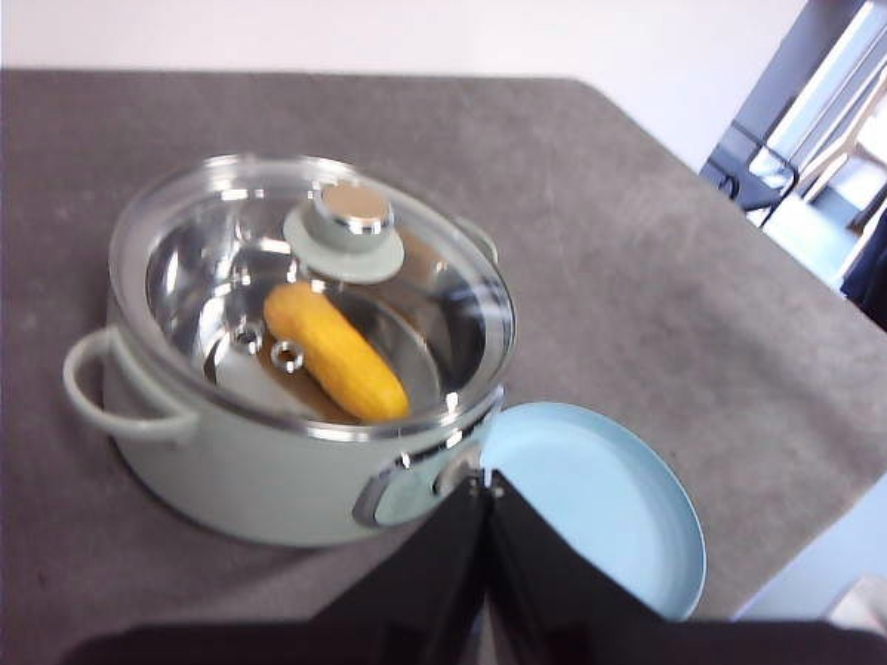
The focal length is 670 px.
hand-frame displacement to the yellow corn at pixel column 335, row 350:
Left: 10.0 cm, then down: 8.2 cm, then forward: 30.8 cm.
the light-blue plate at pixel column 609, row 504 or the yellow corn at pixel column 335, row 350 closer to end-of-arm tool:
The yellow corn.
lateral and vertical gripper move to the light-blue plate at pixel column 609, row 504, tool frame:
Right: 9.9 cm, then down: 22.6 cm.
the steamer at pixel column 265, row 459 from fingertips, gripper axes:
Left: 11.2 cm, then down: 9.8 cm, then forward: 18.9 cm.
